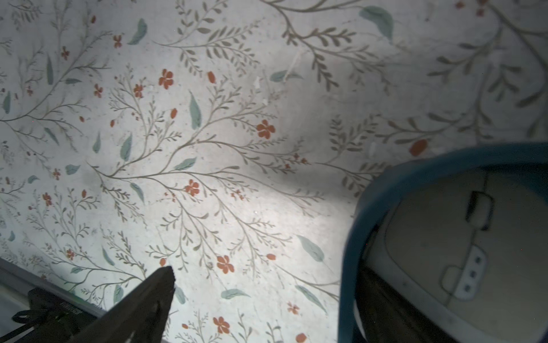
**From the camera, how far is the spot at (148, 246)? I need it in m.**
0.214 meters.

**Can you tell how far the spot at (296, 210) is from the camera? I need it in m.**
0.153 meters.

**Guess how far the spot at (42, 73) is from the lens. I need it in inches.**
9.3 inches.

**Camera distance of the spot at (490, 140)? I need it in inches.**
4.3 inches.

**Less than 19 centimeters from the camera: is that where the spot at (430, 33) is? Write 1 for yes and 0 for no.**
1

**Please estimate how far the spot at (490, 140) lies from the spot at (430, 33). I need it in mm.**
67 millimeters.

